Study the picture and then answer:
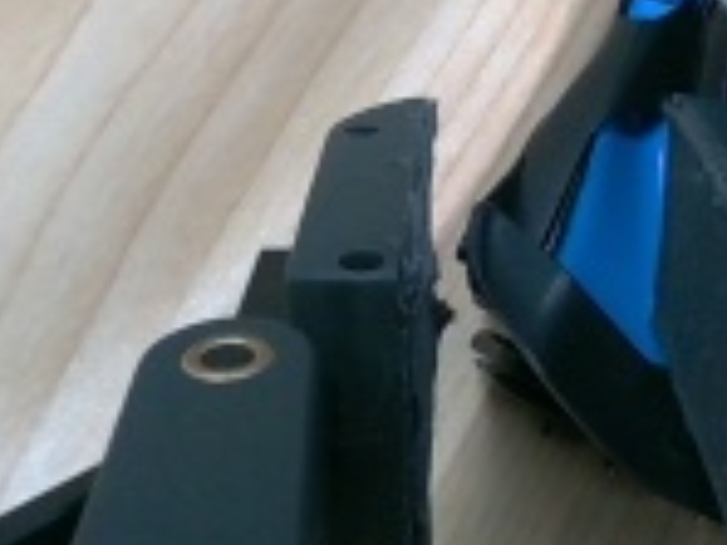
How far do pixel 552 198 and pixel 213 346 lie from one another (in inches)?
1.71

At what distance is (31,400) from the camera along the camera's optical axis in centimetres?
12.8

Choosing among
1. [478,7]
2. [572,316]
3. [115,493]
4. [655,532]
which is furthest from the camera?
[478,7]

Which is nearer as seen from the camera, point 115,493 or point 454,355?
point 115,493

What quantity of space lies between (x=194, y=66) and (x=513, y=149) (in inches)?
1.81

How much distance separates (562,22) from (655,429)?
0.079 meters

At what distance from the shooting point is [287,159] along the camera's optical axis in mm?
145

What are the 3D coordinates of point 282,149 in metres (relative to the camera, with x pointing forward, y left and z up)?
(0.145, 0.011, 0.017)

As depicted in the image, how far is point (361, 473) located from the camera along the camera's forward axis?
0.264 feet

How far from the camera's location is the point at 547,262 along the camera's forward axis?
10.1 centimetres

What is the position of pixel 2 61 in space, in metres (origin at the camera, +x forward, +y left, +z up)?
(0.151, 0.049, 0.029)

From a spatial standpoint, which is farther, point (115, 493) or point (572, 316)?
point (572, 316)

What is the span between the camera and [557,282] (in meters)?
0.100

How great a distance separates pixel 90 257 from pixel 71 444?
0.079 ft

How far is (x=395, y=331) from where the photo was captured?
7.7 centimetres

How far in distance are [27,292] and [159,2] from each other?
0.157ft

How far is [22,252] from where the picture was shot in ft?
0.449

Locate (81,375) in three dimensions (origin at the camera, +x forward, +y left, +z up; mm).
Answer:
(130, 33, -12)

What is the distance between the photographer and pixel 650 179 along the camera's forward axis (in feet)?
0.348

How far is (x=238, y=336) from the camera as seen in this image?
0.075 metres

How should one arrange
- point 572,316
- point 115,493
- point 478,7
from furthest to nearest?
point 478,7 → point 572,316 → point 115,493

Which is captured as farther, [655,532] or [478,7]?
[478,7]
